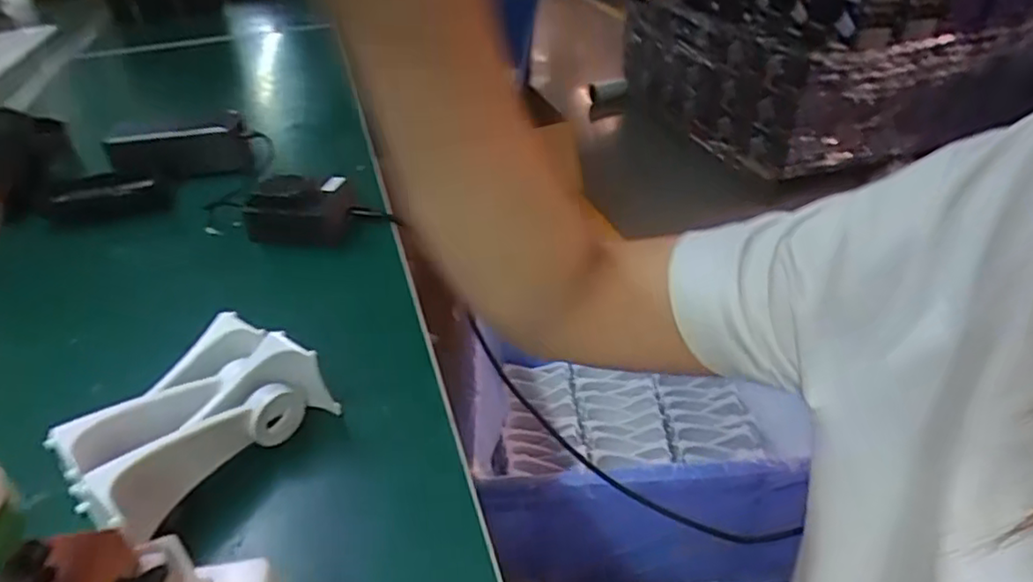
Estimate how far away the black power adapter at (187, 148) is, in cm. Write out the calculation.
Endpoints: (110, 163), (250, 146)
Real size: about 15.1 cm
Apparent size = sqrt((250 - 110)^2 + (163 - 146)^2) = 141 px
Focal length: about 630 px
Distance from the camera = focal length * real size / apparent size = 630 * 15.1 / 141 = 67.5 cm
